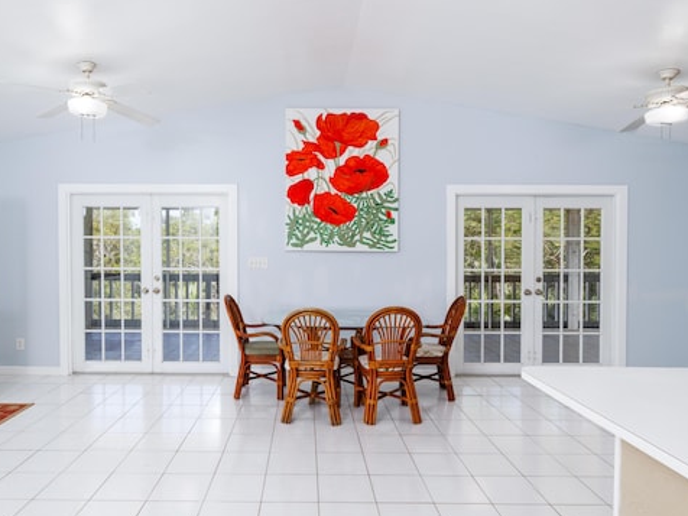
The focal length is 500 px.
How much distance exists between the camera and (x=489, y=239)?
204 inches

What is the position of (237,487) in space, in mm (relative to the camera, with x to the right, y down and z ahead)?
(-597, 1280, 2912)

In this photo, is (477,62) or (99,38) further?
(477,62)

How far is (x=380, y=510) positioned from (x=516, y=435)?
58.2 inches

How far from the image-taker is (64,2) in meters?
2.61

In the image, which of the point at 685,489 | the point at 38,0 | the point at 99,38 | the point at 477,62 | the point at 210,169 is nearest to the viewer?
the point at 685,489

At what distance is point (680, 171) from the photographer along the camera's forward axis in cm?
504

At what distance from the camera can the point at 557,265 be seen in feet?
17.1

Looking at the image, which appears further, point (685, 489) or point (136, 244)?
point (136, 244)

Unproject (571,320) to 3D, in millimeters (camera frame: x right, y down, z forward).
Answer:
(2327, 626, 5258)

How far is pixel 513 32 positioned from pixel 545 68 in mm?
671

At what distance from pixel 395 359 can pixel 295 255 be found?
1.65 meters

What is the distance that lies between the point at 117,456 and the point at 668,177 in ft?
17.8

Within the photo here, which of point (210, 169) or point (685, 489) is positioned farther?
point (210, 169)

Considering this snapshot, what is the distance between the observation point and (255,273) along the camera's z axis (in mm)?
5029

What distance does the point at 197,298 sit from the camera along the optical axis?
5.20 metres

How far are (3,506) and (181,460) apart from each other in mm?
935

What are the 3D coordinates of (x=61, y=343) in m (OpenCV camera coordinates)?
(-2.85, 0.85, 5.12)

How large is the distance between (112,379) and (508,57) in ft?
15.2

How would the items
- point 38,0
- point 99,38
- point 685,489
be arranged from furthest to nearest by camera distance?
point 99,38 > point 38,0 > point 685,489

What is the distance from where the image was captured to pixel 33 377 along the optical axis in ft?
16.7

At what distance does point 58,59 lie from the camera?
3.33m

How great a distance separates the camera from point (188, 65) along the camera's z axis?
385cm
